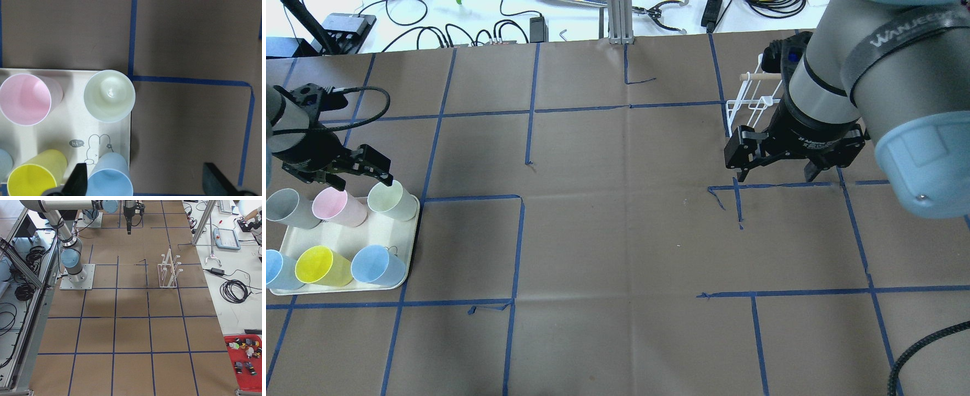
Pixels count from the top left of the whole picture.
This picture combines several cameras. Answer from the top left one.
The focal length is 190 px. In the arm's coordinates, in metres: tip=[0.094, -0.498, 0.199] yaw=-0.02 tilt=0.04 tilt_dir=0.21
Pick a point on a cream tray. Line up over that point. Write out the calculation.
Cream tray: at (122, 137)
Spot straight below the gripper: (135, 117)
Offset right in the picture ≈ -0.025 m
Offset up in the picture ≈ -0.039 m
Picture right, in the arm's axes = (cos(yaw), sin(yaw)) = (cos(-0.02), sin(-0.02)) = (1.000, -0.020)
Picture up, in the arm's axes = (-sin(yaw), cos(yaw)) = (0.020, 1.000)
Move = offset right * picture right + offset up * picture up = -0.025 * (1.000, -0.020) + (-0.039) * (0.020, 1.000) = (-0.026, -0.038) m
Goal = tip + move = (0.094, -0.498) + (-0.026, -0.038) = (0.068, -0.536) m
Distance to move = sqrt((-0.026)^2 + (-0.038)^2) = 0.046 m
Lined up to begin with (within 0.02 m)? 0.046 >= 0.02, so no
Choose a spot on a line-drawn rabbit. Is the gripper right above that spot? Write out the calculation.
Line-drawn rabbit: at (98, 150)
Spot straight below the gripper: (135, 117)
Offset right in the picture ≈ -0.075 m
Offset up in the picture ≈ -0.065 m
Picture right, in the arm's axes = (cos(yaw), sin(yaw)) = (cos(-0.02), sin(-0.02)) = (1.000, -0.020)
Picture up, in the arm's axes = (-sin(yaw), cos(yaw)) = (0.020, 1.000)
Move = offset right * picture right + offset up * picture up = -0.075 * (1.000, -0.020) + (-0.065) * (0.020, 1.000) = (-0.076, -0.064) m
Goal = tip + move = (0.094, -0.498) + (-0.076, -0.064) = (0.018, -0.562) m
Distance to move = sqrt((-0.076)^2 + (-0.064)^2) = 0.099 m
Lined up (within 0.02 m)? 0.099 >= 0.02, so no
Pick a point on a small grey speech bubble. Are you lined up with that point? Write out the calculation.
Small grey speech bubble: at (75, 142)
Spot straight below the gripper: (135, 117)
Offset right in the picture ≈ -0.117 m
Offset up in the picture ≈ -0.048 m
Picture right, in the arm's axes = (cos(yaw), sin(yaw)) = (cos(-0.02), sin(-0.02)) = (1.000, -0.020)
Picture up, in the arm's axes = (-sin(yaw), cos(yaw)) = (0.020, 1.000)
Move = offset right * picture right + offset up * picture up = -0.117 * (1.000, -0.020) + (-0.048) * (0.020, 1.000) = (-0.118, -0.046) m
Goal = tip + move = (0.094, -0.498) + (-0.118, -0.046) = (-0.024, -0.544) m
Distance to move = sqrt((-0.118)^2 + (-0.046)^2) = 0.127 m
Lined up (within 0.02 m)? 0.127 >= 0.02, so no
